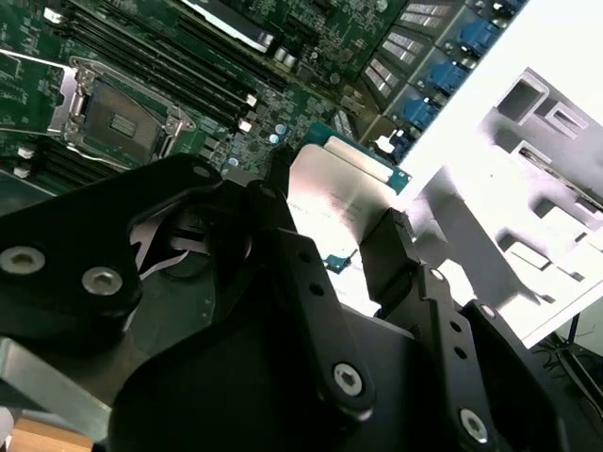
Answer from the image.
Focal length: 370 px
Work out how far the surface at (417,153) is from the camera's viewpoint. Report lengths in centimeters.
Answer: About 16.0 cm
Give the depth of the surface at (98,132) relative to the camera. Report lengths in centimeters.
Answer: About 30.7 cm
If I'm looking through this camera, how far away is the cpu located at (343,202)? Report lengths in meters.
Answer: About 0.151 m
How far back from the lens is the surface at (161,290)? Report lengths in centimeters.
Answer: About 31.8 cm
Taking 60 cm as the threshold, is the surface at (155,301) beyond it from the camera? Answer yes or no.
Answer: No
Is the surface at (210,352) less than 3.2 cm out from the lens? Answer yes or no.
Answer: No
